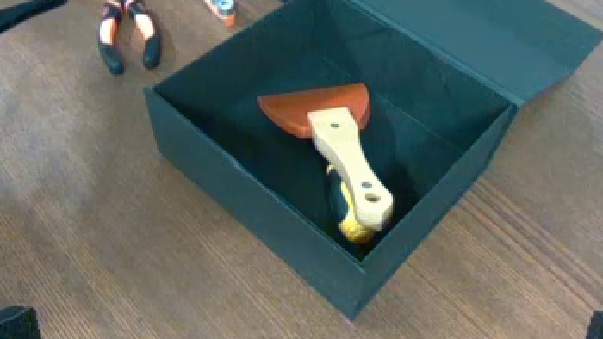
Of the container at (257, 214) and pixel (99, 76), the camera is closer to the container at (257, 214).
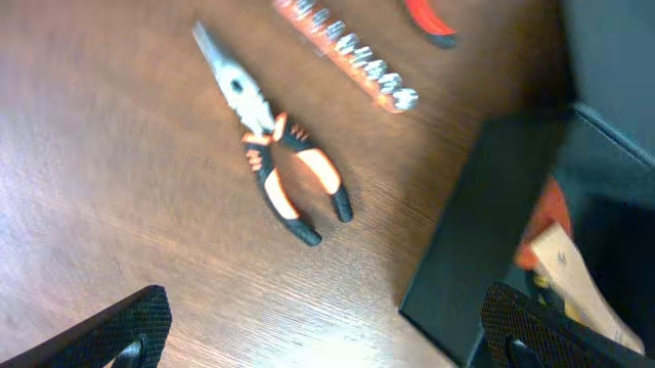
Of pixel (172, 77) and pixel (476, 50), the camera is closer to pixel (172, 77).
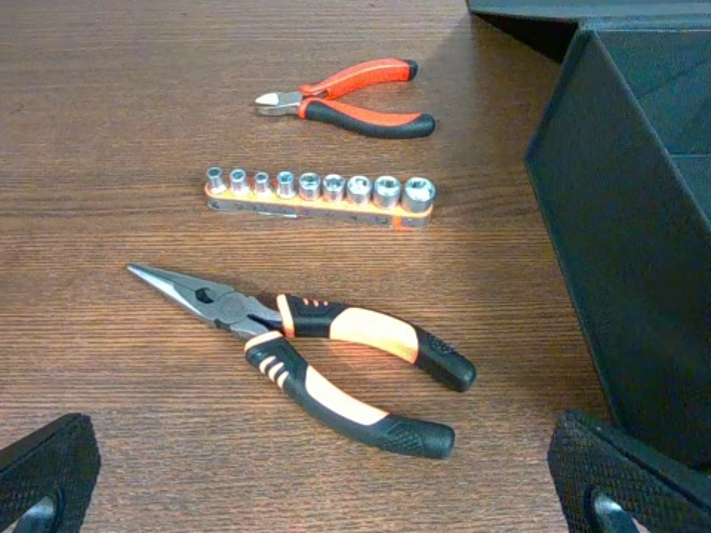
Of the long-nose pliers at (375, 332) and pixel (52, 129), the camera is closer to the long-nose pliers at (375, 332).
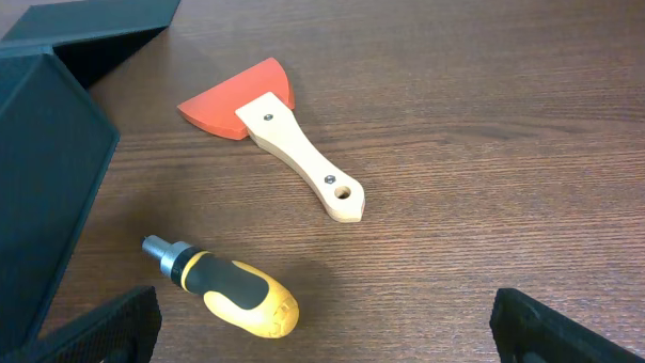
Of pixel (566, 20) and the screwdriver at (234, 286), the camera is closer to the screwdriver at (234, 286).
